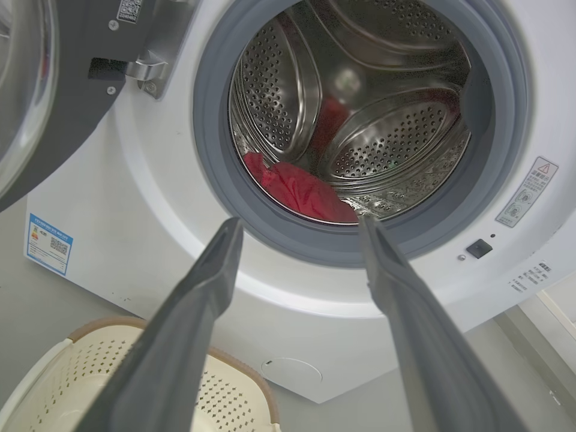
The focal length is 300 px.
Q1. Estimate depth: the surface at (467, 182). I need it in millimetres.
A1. About 324 mm

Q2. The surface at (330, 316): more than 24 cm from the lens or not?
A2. Yes

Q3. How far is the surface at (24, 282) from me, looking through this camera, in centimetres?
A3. About 50.4 cm

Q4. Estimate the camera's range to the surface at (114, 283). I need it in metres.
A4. About 0.493 m

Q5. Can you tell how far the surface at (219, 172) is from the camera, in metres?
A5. About 0.360 m

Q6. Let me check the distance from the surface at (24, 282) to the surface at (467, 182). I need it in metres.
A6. About 0.684 m

